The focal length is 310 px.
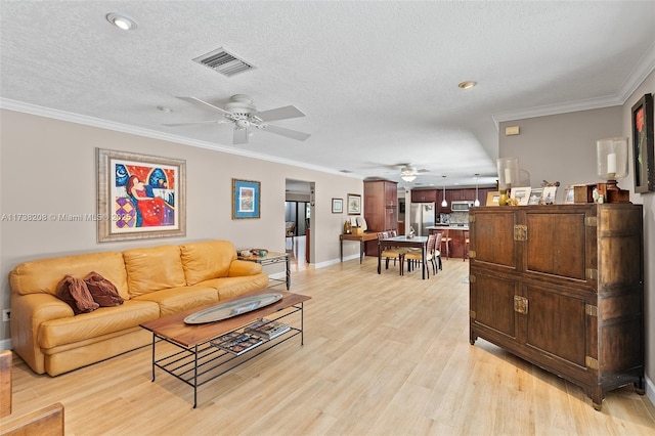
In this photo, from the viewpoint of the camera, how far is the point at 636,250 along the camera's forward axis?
7.53 ft

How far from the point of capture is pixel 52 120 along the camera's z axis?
3221mm

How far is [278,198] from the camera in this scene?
6141mm

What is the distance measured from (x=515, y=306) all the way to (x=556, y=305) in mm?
329

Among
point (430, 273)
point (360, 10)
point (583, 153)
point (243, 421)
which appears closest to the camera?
point (360, 10)

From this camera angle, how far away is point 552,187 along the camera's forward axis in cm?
266

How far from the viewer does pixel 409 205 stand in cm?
1214

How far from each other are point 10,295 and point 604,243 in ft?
16.7

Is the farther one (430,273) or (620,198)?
(430,273)

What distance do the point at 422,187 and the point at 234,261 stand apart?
9165 millimetres

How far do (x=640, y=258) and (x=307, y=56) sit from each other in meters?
2.87

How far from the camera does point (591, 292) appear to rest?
216cm

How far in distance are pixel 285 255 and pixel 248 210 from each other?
107cm

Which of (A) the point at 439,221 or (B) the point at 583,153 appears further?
(A) the point at 439,221

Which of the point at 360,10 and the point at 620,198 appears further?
the point at 620,198

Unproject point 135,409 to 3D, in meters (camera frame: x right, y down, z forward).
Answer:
(-1.30, 1.30, 2.09)

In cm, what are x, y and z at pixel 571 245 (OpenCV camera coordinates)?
(181, 20, 229)

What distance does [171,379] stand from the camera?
248cm

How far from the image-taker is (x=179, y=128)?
3.98 metres

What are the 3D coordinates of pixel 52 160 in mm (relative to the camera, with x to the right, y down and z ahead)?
(-2876, -605, 3225)

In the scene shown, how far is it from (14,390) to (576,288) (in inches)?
167

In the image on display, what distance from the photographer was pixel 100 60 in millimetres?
2195

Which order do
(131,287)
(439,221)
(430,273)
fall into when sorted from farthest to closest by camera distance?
(439,221)
(430,273)
(131,287)
